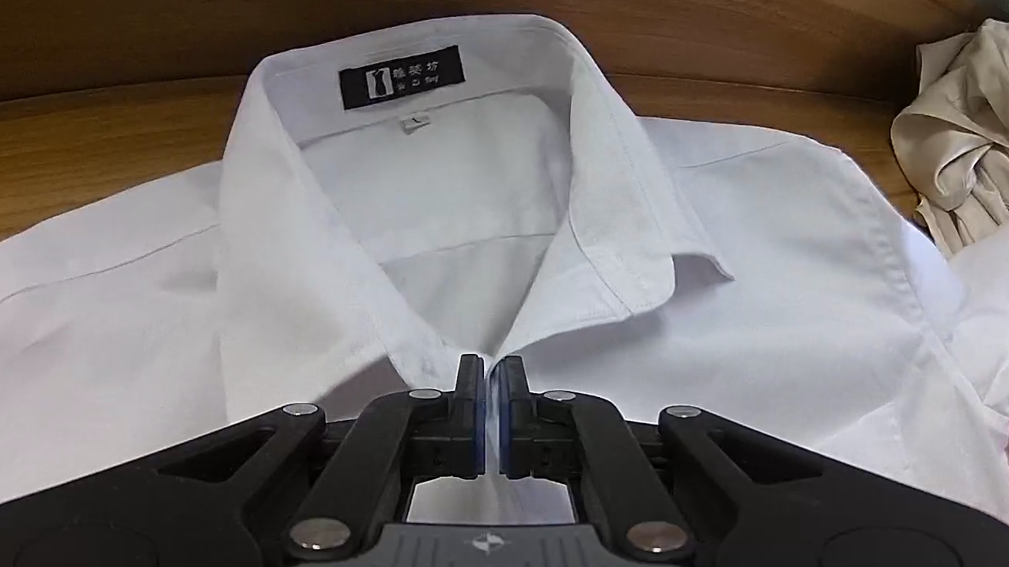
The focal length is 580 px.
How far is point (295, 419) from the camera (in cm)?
8.7
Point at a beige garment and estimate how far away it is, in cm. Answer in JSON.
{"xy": [973, 174], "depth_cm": 33.4}
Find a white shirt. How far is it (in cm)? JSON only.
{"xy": [653, 264], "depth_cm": 19.0}
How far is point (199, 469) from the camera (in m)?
0.073
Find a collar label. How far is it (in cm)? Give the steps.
Location: (405, 76)
Opposite edges: (340, 91), (461, 63)
Size in the image = sqrt((461 - 340)**2 + (91 - 63)**2) = 124 px
Real size ~ 5.8 cm
Distance from the camera = focal length * real size / size in the image = 580 * 5.8 / 124 = 27.1 cm
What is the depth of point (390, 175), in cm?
24.4
